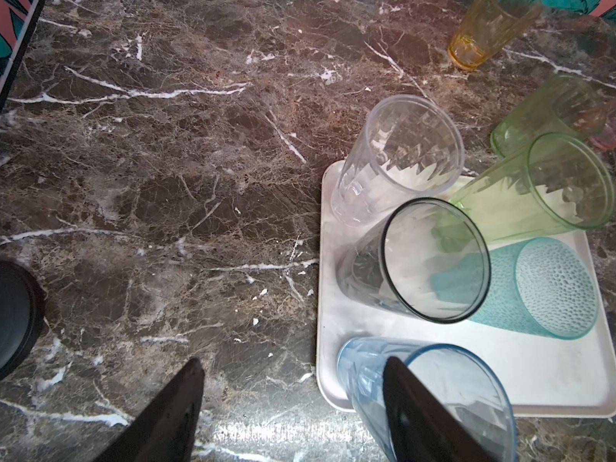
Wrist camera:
[INFO] point [497, 437] vs point [278, 83] farther: Point [278, 83].
[INFO] distance camera to point [305, 106]: 36.7cm.
[INFO] point [29, 96] z-depth: 29.2cm.
[INFO] point [29, 96] ↔ point [6, 156] distance: 7.8cm.
[INFO] point [6, 156] farther than point [438, 112] by: 5.0cm.
[INFO] measured depth of point [596, 355]: 36.3cm.
[INFO] 3D distance between point [278, 83] and point [305, 106]: 5.1cm.
